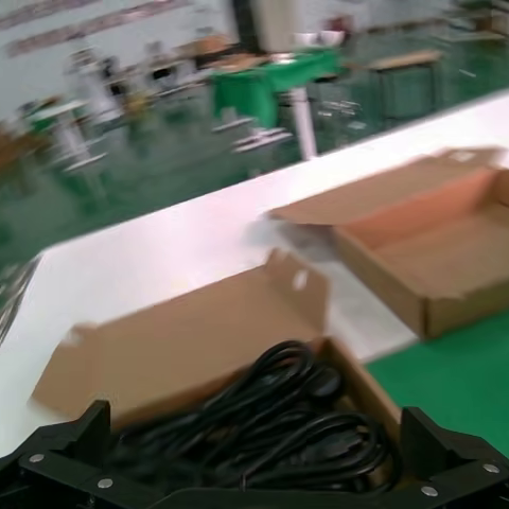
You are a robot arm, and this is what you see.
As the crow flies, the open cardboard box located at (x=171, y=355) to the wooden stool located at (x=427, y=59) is 101.5 inches.
